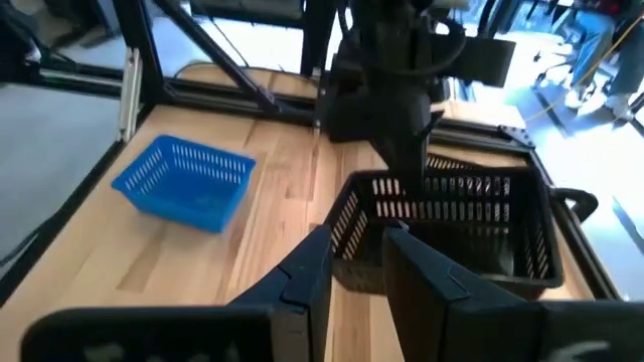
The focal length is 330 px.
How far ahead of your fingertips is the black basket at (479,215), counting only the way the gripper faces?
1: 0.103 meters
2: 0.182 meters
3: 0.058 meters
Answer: 2
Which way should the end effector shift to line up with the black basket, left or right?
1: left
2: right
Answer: 2
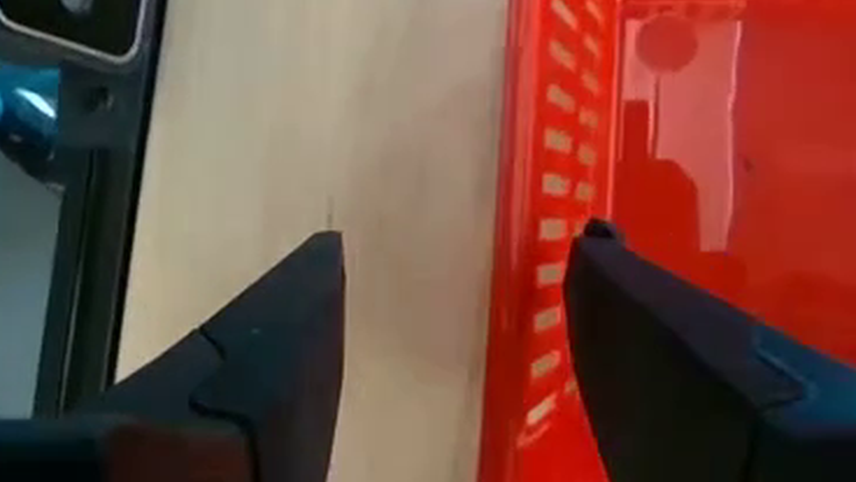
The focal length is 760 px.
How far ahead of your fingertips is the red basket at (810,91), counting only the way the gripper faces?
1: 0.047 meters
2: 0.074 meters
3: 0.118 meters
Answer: 1
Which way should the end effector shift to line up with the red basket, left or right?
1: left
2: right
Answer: 2
